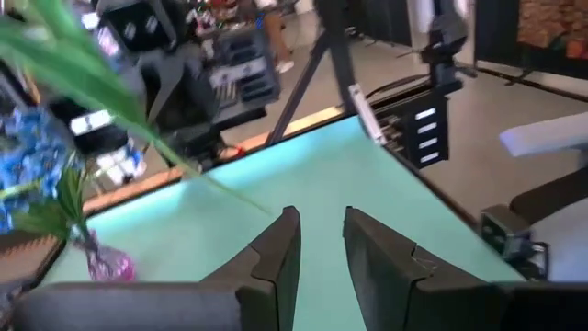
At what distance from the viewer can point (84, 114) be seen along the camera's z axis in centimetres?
24.7

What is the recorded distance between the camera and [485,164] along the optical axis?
1781mm

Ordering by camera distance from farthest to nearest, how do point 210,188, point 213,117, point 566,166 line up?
point 566,166 > point 210,188 > point 213,117

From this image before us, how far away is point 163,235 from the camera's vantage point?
584mm

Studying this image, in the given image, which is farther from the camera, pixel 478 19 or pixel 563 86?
pixel 478 19

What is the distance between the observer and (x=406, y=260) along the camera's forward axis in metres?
0.066

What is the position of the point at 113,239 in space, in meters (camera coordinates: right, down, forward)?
(-0.388, 0.151, 0.625)

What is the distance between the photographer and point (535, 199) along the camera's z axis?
39.4 cm

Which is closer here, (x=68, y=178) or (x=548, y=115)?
(x=68, y=178)

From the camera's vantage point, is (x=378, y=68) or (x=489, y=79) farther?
(x=378, y=68)

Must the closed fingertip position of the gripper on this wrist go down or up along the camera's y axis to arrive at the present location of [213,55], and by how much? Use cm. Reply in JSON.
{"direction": "up", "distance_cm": 11.4}

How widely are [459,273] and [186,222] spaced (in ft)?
1.971

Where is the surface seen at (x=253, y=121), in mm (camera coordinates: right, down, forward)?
(-144, -153, 982)

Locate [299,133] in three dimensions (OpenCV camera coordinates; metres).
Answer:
(0.006, -0.084, 0.724)

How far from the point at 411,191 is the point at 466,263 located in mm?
151

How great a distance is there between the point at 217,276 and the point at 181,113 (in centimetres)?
19.9

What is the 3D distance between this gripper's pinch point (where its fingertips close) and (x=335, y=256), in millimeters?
335

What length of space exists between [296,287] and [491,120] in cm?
250.4

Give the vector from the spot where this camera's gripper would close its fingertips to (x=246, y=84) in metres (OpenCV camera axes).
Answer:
(-0.056, -0.095, 0.160)

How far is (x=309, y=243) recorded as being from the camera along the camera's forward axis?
459 mm

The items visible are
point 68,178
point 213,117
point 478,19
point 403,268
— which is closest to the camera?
point 403,268

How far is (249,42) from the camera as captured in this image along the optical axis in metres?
0.250

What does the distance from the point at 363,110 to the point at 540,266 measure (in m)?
0.432

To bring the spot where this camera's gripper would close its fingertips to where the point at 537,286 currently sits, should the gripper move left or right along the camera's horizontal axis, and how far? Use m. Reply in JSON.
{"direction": "right", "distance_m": 0.018}

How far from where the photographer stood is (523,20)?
7.224 ft

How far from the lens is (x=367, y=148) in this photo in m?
0.628
